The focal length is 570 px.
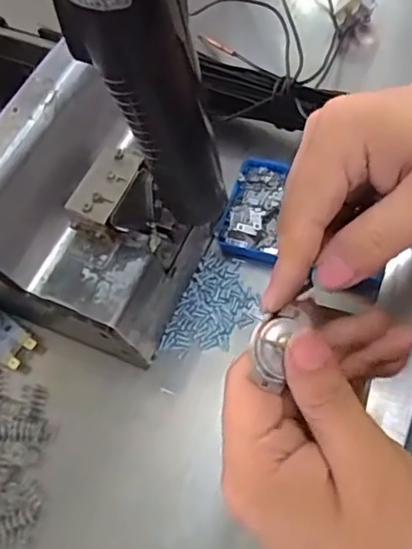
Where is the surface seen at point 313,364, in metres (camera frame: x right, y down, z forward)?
(0.043, 0.034, 0.224)

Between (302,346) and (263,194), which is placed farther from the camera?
(263,194)

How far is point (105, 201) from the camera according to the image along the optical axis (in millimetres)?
303

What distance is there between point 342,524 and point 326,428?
0.032 metres

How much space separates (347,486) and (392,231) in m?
0.096

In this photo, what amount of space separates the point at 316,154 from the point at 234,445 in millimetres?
116

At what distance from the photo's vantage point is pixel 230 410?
233 mm

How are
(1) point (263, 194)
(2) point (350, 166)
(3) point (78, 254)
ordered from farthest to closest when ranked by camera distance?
1. (1) point (263, 194)
2. (3) point (78, 254)
3. (2) point (350, 166)

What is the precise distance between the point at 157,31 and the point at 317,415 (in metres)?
0.153

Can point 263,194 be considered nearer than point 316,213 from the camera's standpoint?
No

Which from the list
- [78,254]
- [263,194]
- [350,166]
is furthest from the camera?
[263,194]

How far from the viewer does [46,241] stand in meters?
0.325

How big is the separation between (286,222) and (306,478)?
95 millimetres

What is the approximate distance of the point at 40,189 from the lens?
32.2 centimetres

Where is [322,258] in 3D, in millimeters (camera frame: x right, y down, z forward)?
(48, -7, 230)

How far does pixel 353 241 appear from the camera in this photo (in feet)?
0.721

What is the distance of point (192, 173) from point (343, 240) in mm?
80

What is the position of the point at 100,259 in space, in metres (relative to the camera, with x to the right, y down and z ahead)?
(-0.056, -0.010, 0.316)

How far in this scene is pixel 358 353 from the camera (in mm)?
243

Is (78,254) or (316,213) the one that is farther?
(78,254)

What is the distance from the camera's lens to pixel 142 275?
312mm

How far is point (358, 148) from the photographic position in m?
0.211

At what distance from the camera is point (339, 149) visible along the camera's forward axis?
211 millimetres
